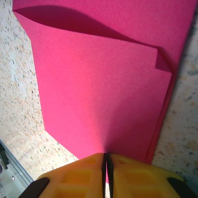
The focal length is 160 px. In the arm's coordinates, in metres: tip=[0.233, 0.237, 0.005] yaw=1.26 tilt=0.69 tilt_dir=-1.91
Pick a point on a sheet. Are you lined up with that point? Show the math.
Sheet: at (104, 91)
Where the gripper would land if it went straight down: (108, 160)
Offset right in the picture ≈ 0.000 m
Offset up in the picture ≈ 0.043 m
Picture right, in the arm's axes = (cos(yaw), sin(yaw)) = (cos(1.26), sin(1.26)) = (0.306, 0.952)
Picture up, in the arm's axes = (-sin(yaw), cos(yaw)) = (-0.952, 0.306)
Move = offset right × picture right + offset up × picture up = 0.000 × (0.306, 0.952) + 0.043 × (-0.952, 0.306) = (-0.041, 0.013) m
New position = tip + move = (0.233, 0.237) + (-0.041, 0.013) = (0.192, 0.250) m
Distance to move = √((-0.041)² + 0.013²) = 0.043 m
Lined up (within 0.02 m)? 0.043 ≥ 0.02, so no
